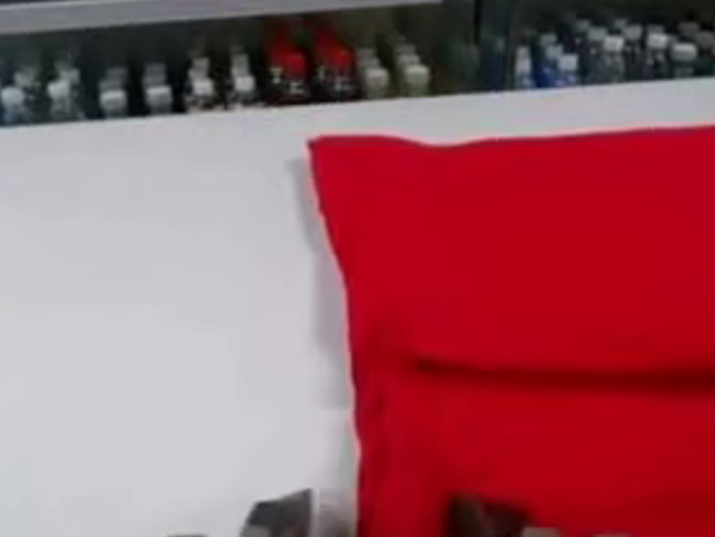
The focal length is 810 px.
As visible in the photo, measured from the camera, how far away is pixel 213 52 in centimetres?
150.5

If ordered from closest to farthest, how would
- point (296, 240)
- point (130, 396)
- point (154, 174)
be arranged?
point (130, 396)
point (296, 240)
point (154, 174)

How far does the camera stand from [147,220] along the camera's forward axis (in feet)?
1.348

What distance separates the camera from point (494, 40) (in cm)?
127.1

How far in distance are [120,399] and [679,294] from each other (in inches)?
8.78

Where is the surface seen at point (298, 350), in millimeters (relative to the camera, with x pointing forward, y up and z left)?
(313, -32, 23)

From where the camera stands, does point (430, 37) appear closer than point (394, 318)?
No

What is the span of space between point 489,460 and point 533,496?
2.1 centimetres

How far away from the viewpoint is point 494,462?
24.8 centimetres

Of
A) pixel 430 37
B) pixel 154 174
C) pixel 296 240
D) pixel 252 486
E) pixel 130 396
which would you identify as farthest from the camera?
pixel 430 37

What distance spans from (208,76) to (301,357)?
1.168 m

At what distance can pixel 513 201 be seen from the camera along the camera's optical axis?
0.408m

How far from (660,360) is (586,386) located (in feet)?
0.095

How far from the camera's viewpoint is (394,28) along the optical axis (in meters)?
1.558

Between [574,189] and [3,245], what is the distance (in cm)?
28.6

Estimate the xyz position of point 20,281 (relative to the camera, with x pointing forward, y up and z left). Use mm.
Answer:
(360, -6, 153)

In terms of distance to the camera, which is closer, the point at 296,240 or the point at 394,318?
the point at 394,318

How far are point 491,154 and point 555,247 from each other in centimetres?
10.2

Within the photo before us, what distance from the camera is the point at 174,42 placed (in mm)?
1509

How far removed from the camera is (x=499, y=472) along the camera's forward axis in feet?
0.823

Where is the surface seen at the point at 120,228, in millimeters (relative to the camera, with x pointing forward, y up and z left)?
(403, 20, 119)

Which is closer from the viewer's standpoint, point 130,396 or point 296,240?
point 130,396

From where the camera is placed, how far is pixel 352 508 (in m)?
0.242
